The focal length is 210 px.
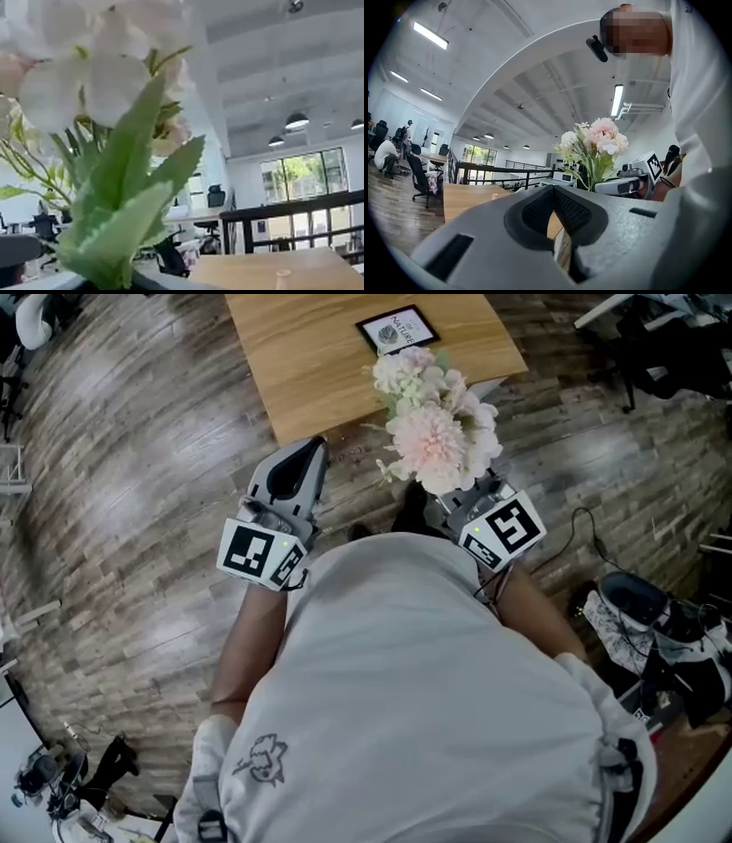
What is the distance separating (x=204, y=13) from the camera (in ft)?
10.800

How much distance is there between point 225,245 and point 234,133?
671.0 centimetres

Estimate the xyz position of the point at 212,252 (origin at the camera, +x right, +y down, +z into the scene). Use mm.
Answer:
(384, 1145, 2220)

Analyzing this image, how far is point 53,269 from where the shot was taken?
9.551 feet

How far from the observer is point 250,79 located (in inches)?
221.42

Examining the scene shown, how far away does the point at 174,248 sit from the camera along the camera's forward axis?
6.773ft

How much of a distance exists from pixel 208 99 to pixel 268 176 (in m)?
5.711

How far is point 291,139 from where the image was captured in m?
7.329

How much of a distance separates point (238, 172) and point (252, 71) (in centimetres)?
373.3

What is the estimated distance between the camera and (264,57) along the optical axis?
481.3 cm

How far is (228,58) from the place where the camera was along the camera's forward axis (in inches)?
183.12

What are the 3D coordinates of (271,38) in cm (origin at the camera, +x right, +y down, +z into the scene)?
(184.4, -208.1, 420.0)

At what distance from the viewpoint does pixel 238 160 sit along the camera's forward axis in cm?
778.3

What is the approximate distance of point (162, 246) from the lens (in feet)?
6.910

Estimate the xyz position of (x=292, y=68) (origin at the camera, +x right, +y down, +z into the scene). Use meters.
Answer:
(2.846, -1.914, 5.409)

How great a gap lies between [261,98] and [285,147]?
1924 millimetres

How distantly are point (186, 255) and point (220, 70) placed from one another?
4177 millimetres

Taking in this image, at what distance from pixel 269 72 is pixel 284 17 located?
1981 millimetres
